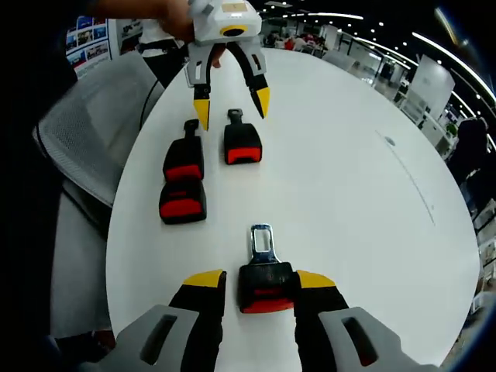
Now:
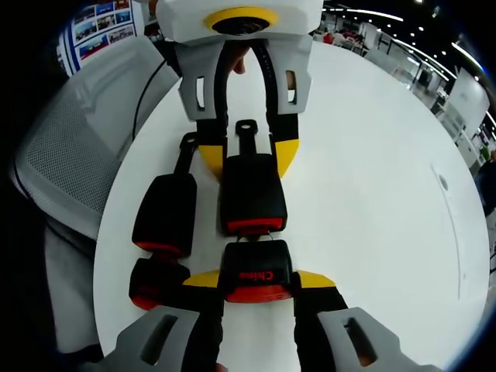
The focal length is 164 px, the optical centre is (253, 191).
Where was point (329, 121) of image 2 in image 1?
[287, 107]
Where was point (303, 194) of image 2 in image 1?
[272, 146]
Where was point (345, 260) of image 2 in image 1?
[308, 179]
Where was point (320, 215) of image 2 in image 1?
[285, 156]
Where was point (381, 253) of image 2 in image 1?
[336, 177]
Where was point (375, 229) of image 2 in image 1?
[327, 163]
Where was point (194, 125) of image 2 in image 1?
[191, 116]
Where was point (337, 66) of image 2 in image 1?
[296, 69]
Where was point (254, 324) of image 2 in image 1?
[255, 223]
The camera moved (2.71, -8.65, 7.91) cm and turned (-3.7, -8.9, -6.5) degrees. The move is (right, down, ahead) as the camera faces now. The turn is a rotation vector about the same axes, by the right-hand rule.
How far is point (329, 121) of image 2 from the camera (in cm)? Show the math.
Match in image 1: (287, 107)
Lens distortion: too large to triangulate
Estimated depth ~ 23.0 cm
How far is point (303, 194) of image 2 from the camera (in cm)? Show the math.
Match in image 1: (272, 146)
Lens distortion: small
With the camera's turn undone = (272, 146) rotated by (3.7, 8.9, 6.5) degrees = (305, 137)
Parallax in y = 137 - 194 = -57 px
Pixels from centre = 137 - 191 = -54 px
Depth = (focal length * move down - pixels from centre * move ahead) / parallax = (164 * (-8.65) - (-54) * 7.91) / (-57) = (-1418.6 - (-427.14)) / (-57) = -991.46 / (-57) = 17.4 cm
